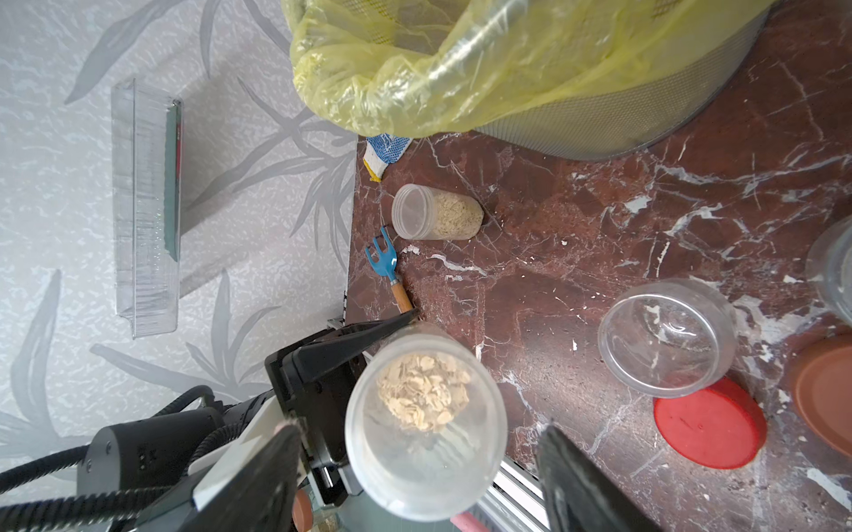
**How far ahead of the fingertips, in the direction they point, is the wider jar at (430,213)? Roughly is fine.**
Roughly 285 millimetres ahead of the tips.

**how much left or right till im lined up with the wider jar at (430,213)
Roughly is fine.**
Just about 14 millimetres right.

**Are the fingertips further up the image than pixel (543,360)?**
No.

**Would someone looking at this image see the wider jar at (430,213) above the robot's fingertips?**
Yes.

